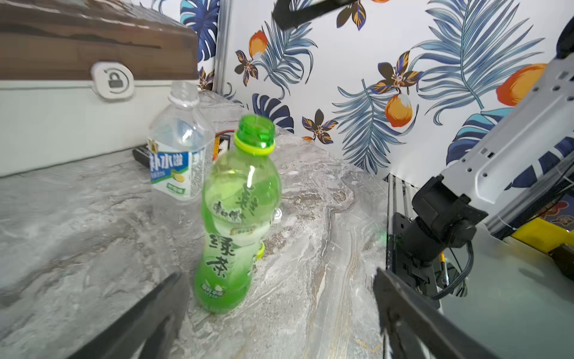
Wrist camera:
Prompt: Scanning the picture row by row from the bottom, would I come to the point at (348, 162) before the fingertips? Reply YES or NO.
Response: NO

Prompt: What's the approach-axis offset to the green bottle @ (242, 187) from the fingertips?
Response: approx. 7.2 centimeters

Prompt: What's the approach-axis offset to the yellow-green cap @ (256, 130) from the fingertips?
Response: approx. 8.7 centimeters

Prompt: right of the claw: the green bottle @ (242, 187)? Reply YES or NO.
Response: NO

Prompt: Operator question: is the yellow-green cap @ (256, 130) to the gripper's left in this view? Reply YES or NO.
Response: YES

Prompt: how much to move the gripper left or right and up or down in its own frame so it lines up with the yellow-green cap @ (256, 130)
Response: left: 2.1 centimeters, then up: 4.4 centimeters

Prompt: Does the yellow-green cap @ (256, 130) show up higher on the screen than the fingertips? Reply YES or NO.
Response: YES

